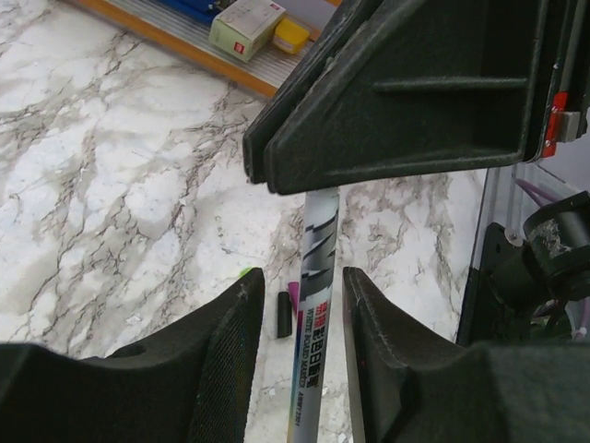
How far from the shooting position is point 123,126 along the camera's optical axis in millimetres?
418

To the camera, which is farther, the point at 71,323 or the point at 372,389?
the point at 71,323

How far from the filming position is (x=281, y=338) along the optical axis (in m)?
0.347

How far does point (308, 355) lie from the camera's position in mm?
122

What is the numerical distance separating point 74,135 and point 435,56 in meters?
0.380

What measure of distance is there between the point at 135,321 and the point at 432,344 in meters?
0.291

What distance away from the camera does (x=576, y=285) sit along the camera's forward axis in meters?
0.344

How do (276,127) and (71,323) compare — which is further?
(71,323)

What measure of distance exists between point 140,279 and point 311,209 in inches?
10.51

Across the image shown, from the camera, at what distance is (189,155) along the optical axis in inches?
16.69

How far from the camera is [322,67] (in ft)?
0.353

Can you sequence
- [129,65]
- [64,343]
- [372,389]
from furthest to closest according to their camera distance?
1. [129,65]
2. [64,343]
3. [372,389]

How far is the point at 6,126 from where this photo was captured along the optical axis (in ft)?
1.233

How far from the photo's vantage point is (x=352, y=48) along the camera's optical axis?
0.322ft

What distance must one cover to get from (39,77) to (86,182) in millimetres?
137

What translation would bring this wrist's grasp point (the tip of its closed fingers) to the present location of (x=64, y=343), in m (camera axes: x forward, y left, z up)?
(0.146, 0.168, -0.067)

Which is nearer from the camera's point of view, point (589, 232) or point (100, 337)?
point (100, 337)

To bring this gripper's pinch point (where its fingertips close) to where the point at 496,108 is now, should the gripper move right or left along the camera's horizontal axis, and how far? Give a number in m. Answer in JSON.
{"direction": "right", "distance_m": 0.058}

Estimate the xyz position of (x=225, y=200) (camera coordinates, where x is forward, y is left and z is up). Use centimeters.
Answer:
(40.7, 6.9, 2.1)

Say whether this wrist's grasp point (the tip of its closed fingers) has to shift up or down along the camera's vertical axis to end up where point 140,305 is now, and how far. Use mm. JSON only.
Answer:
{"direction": "down", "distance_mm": 47}

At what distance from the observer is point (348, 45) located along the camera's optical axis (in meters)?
0.100

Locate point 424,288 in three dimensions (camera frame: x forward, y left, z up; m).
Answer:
(0.427, -0.142, -0.073)

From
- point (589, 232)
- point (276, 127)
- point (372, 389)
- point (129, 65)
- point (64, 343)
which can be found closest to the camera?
point (372, 389)

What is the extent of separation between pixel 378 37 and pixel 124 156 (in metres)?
0.354

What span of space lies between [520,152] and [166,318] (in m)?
0.289

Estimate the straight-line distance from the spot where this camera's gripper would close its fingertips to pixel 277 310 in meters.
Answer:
0.219

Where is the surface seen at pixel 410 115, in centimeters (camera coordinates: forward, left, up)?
(10.9, -3.2, 2.9)
